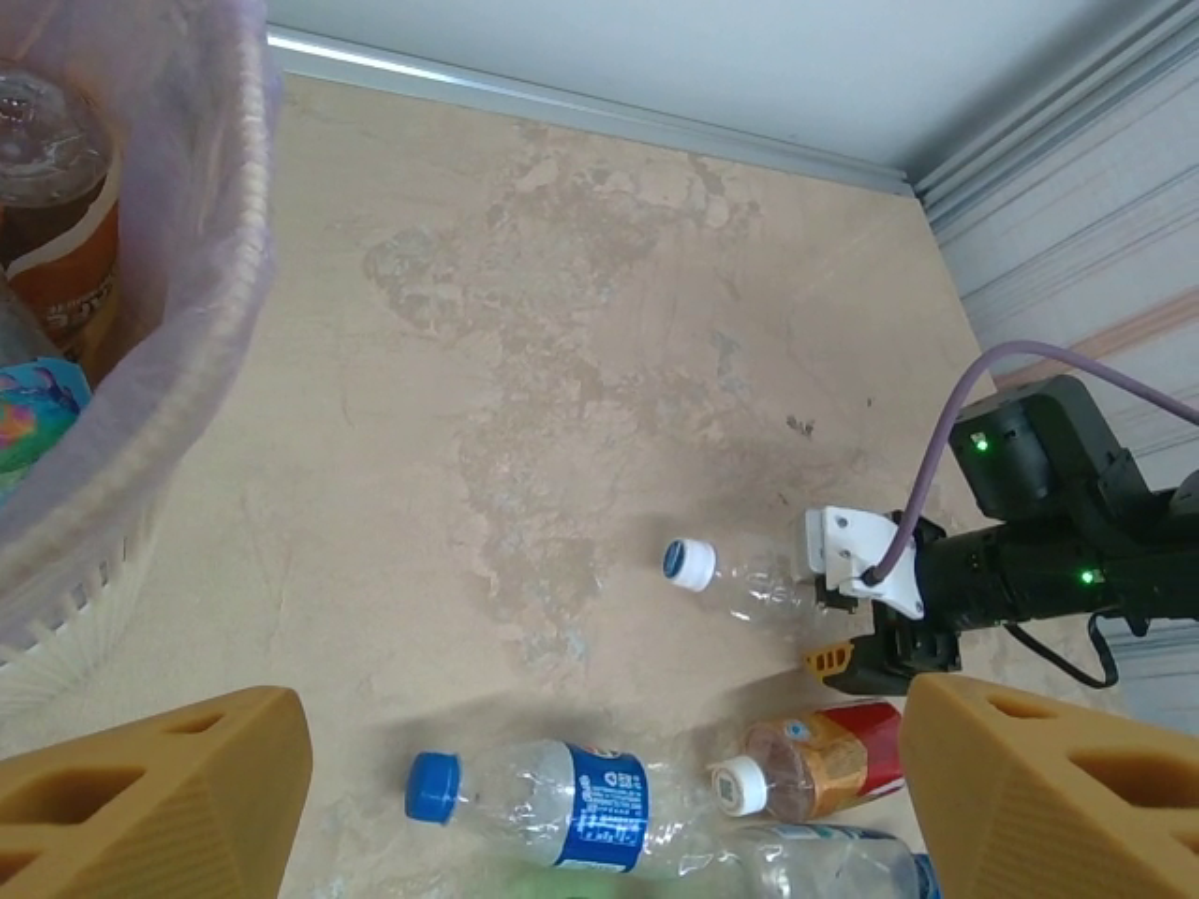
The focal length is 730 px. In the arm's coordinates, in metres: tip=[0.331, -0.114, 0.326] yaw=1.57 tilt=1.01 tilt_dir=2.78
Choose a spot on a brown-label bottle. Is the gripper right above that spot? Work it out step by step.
Brown-label bottle: at (47, 225)
Spot straight below the gripper: (268, 772)
Offset right in the picture ≈ -0.114 m
Offset up in the picture ≈ 0.148 m
Picture right, in the arm's axes = (cos(yaw), sin(yaw)) = (cos(1.57), sin(1.57)) = (0.001, 1.000)
Picture up, in the arm's axes = (-sin(yaw), cos(yaw)) = (-1.000, 0.001)
Move = offset right * picture right + offset up * picture up = -0.114 * (0.001, 1.000) + 0.148 * (-1.000, 0.001) = (-0.148, -0.114) m
Goal = tip + move = (0.331, -0.114) + (-0.148, -0.114) = (0.183, -0.228) m
Distance to move = sqrt((-0.148)^2 + (-0.114)^2) = 0.187 m
Lined up (within 0.02 m)? 0.187 >= 0.02, so no
